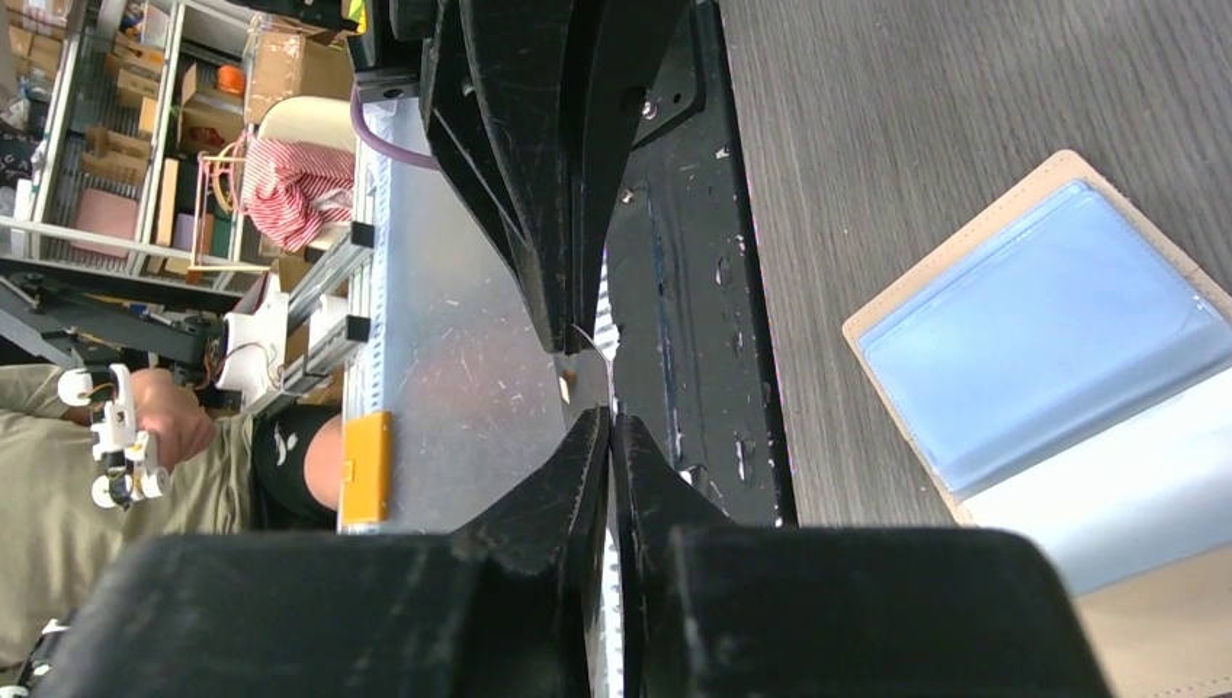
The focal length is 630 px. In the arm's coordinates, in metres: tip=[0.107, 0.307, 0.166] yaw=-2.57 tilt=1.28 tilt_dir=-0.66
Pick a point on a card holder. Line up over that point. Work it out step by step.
Card holder: at (1049, 326)
Going straight down, the gripper lands at: (896, 458)
Gap right in the image ~ 0.062 m
Gap up in the image ~ 0.040 m
Image right, in the arm's axes = (cos(yaw), sin(yaw)) = (cos(-2.57), sin(-2.57)) = (-0.841, -0.541)
Image up, in the arm's axes = (-sin(yaw), cos(yaw)) = (0.541, -0.841)
Move = gap right * image right + gap up * image up = 0.062 * (-0.841, -0.541) + 0.040 * (0.541, -0.841) = (-0.031, -0.067) m
New position = tip + move = (0.107, 0.307) + (-0.031, -0.067) = (0.076, 0.240) m
Length of the move = sqrt((-0.031)**2 + (-0.067)**2) = 0.074 m
Lined up before moving (within 0.02 m)? 0.074 >= 0.02, so no
